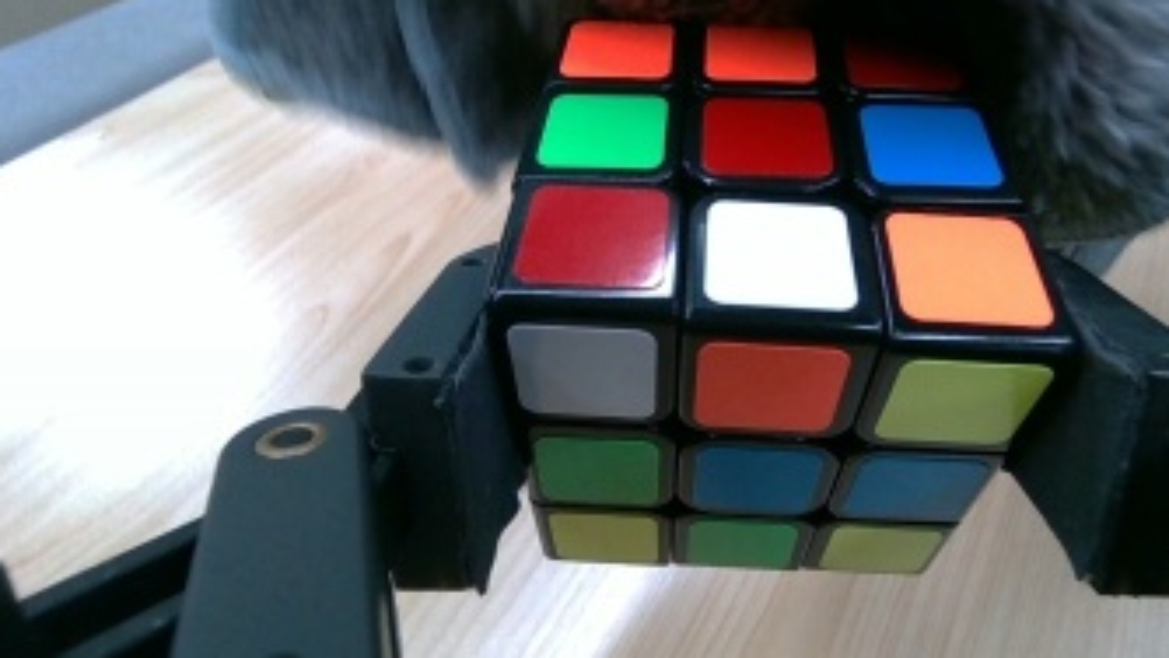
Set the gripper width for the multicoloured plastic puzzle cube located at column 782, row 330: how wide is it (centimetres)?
5.8
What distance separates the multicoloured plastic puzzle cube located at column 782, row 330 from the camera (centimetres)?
7.7
